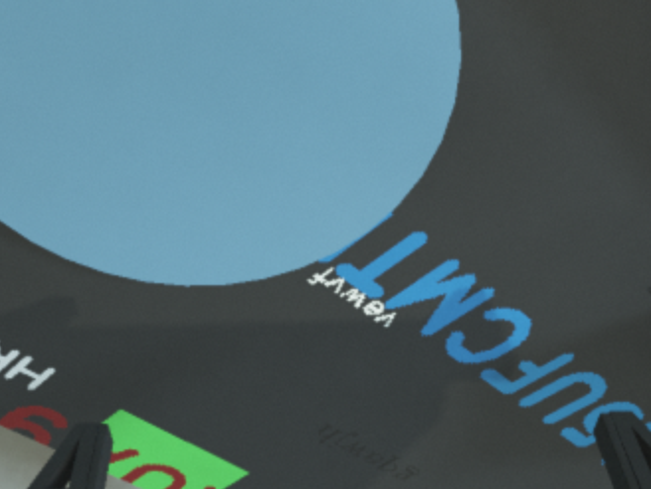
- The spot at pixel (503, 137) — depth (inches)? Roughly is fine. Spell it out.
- Six inches
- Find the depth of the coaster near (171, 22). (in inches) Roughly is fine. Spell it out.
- Five inches
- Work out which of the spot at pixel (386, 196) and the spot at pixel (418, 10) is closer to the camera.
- The spot at pixel (418, 10)
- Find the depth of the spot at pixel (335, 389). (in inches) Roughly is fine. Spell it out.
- Eight inches
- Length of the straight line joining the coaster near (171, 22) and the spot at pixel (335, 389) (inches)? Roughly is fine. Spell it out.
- Four inches
